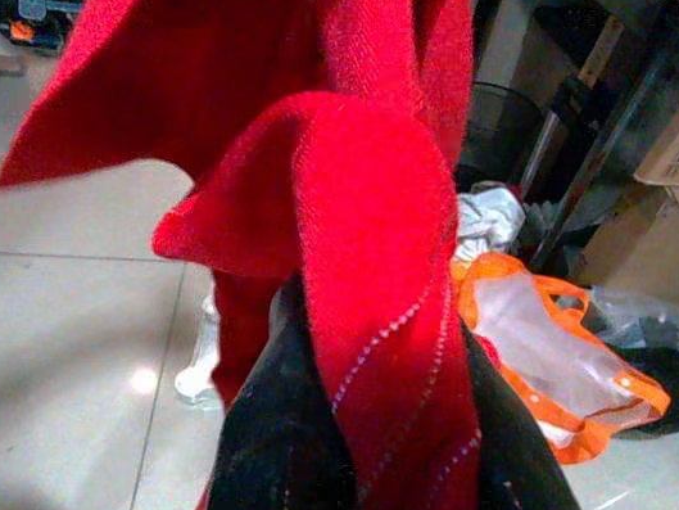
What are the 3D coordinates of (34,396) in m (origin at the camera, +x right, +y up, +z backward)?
(-0.567, -0.262, -0.931)

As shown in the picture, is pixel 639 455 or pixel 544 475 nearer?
pixel 544 475

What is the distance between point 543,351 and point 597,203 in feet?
0.858

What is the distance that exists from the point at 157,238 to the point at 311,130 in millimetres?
43

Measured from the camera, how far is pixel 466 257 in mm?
1097

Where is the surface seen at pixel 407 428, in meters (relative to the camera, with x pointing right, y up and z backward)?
(0.007, -0.019, -0.057)

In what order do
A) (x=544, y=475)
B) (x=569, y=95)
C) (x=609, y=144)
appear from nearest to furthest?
1. (x=544, y=475)
2. (x=609, y=144)
3. (x=569, y=95)

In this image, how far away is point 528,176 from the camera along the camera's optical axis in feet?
3.710

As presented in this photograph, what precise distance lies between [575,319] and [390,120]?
0.798 meters

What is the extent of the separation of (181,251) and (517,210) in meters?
1.094

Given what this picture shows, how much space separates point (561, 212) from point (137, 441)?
832 millimetres

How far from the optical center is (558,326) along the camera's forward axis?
784 millimetres

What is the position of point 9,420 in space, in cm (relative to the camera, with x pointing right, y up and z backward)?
(-59.1, -29.7, -89.7)

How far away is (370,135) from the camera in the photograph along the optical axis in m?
0.060

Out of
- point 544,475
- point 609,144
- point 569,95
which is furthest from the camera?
point 569,95

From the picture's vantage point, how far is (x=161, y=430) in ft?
2.961

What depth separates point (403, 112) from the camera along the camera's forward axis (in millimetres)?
65

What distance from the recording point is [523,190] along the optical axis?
1157mm

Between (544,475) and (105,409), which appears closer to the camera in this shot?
(544,475)

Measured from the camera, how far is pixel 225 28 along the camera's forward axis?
0.358ft

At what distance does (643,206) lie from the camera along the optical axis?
34.78 inches

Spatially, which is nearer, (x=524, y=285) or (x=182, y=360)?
(x=524, y=285)

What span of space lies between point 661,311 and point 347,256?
1091 mm
